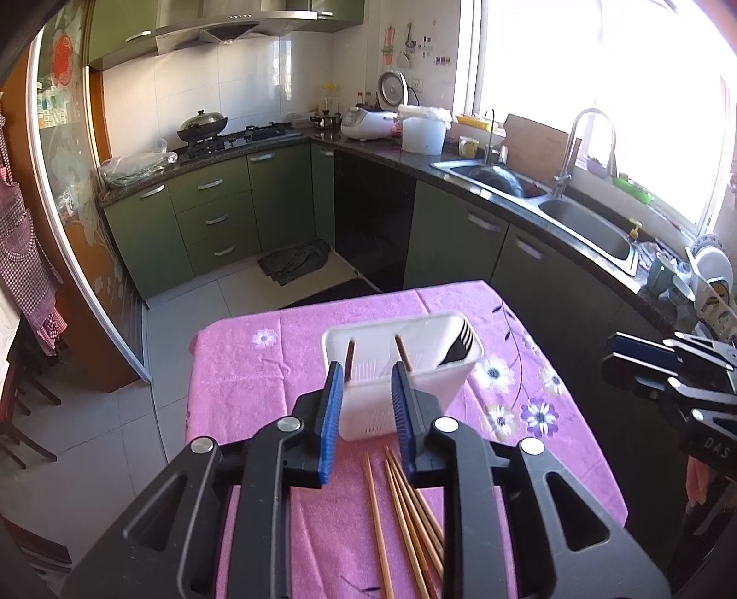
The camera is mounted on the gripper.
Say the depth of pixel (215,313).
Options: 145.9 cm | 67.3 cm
145.9 cm
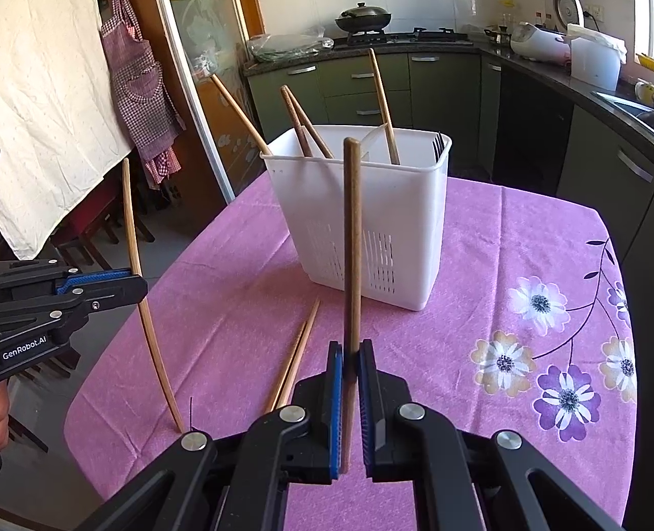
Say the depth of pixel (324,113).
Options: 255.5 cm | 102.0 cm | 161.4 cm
161.4 cm
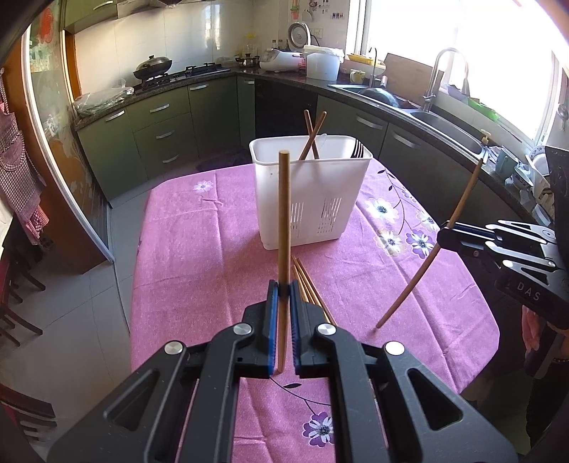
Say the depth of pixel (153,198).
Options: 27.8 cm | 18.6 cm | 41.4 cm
41.4 cm
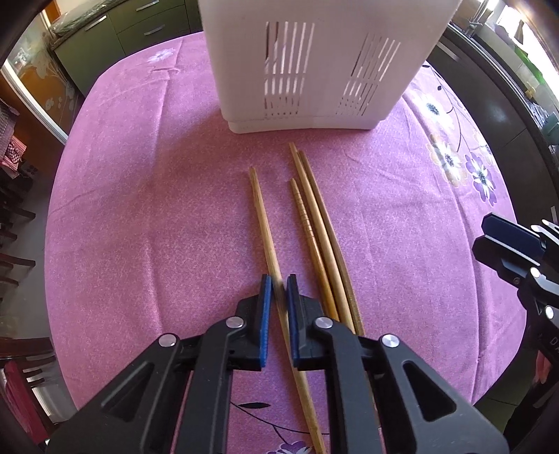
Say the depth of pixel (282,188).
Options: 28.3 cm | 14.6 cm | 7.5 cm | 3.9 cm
14.6 cm
